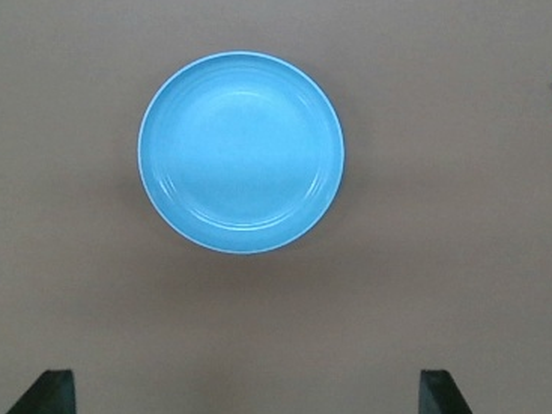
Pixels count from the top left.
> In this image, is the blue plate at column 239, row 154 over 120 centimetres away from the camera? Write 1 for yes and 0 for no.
0
